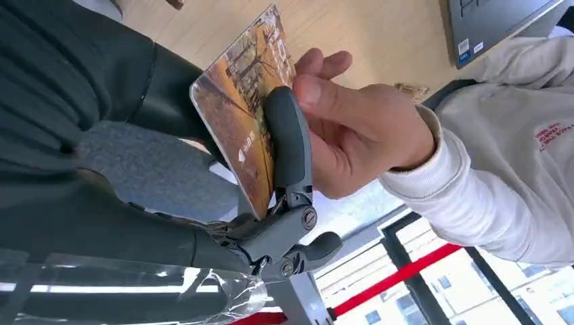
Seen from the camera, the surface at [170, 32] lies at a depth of 29 centimeters.
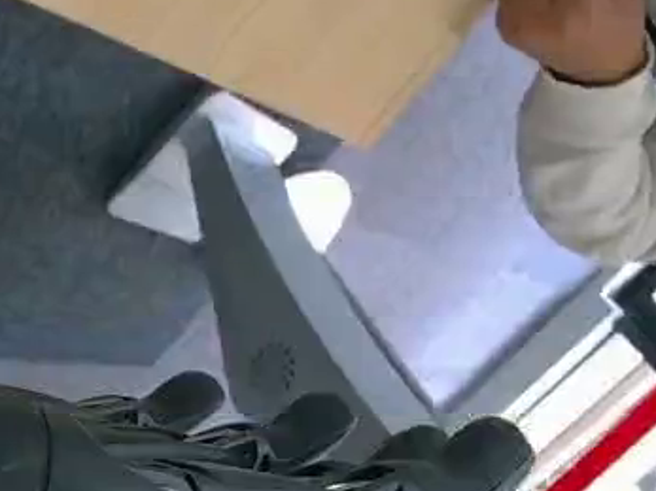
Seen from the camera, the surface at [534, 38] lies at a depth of 57 centimeters.
